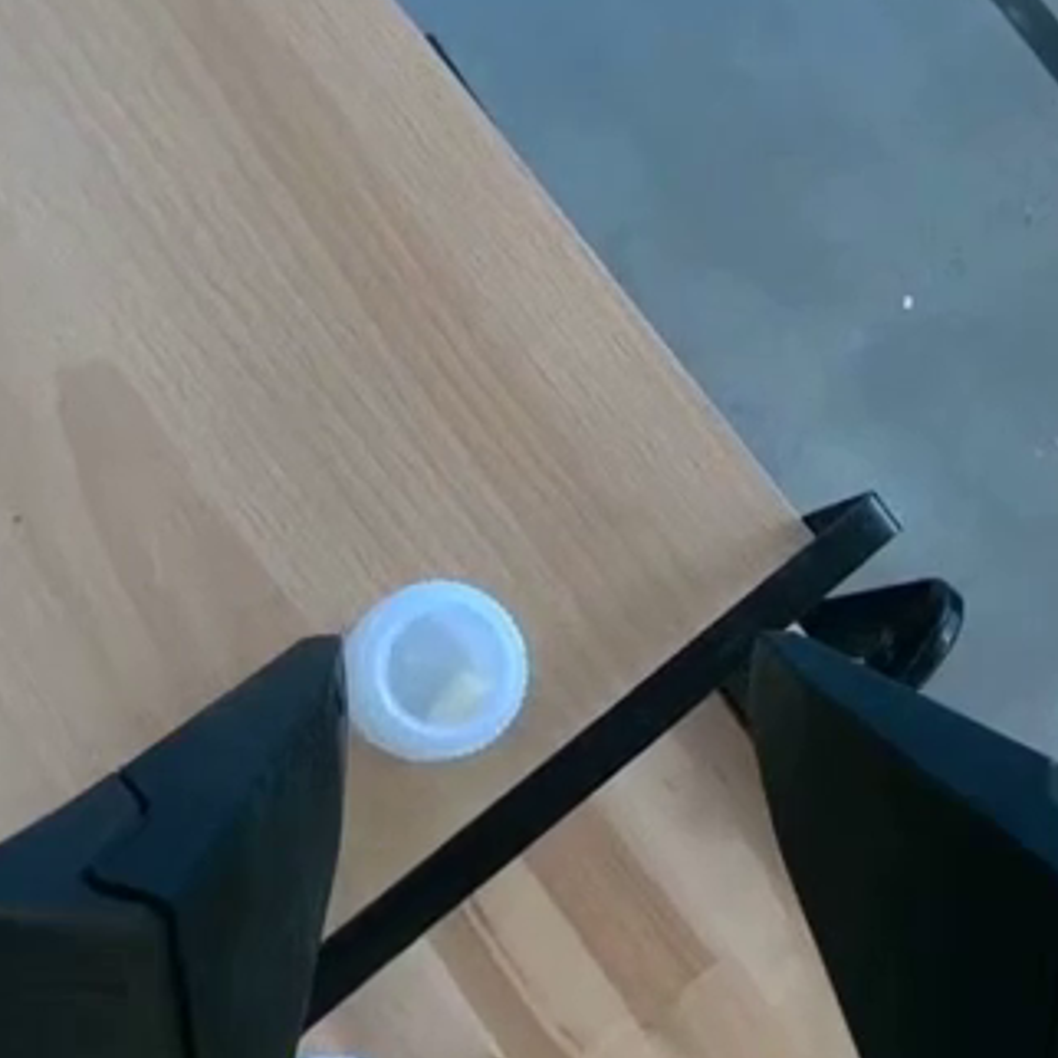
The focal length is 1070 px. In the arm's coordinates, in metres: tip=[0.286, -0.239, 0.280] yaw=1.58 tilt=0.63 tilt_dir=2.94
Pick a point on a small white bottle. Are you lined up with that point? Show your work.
Small white bottle: at (432, 652)
Spot straight below the gripper: (454, 716)
Offset right in the picture ≈ -0.004 m
Offset up in the picture ≈ 0.011 m
Picture right, in the arm's axes = (cos(yaw), sin(yaw)) = (cos(1.58), sin(1.58)) = (-0.009, 1.000)
Picture up, in the arm's axes = (-sin(yaw), cos(yaw)) = (-1.000, -0.009)
Move = offset right · picture right + offset up · picture up = -0.004 · (-0.009, 1.000) + 0.011 · (-1.000, -0.009) = (-0.011, -0.004) m
Target = tip + move = (0.286, -0.239) + (-0.011, -0.004) = (0.275, -0.243) m
Distance to move = √((-0.011)² + (-0.004)²) = 0.012 m
Lined up (within 0.02 m)? 0.012 < 0.02, so yes
